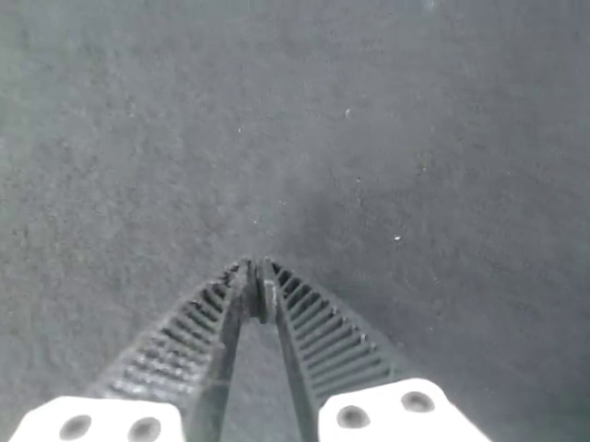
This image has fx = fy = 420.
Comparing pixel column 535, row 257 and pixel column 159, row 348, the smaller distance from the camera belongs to pixel column 159, row 348.
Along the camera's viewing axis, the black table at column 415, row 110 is 0.15 meters out.
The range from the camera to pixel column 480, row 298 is 0.14 meters.
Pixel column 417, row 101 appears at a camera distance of 0.15 meters.
